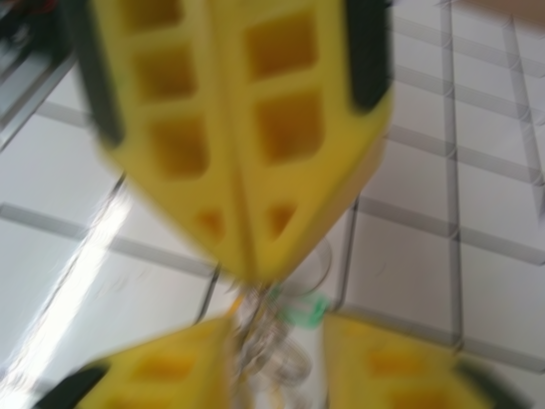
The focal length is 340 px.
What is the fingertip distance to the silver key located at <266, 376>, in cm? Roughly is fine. 16
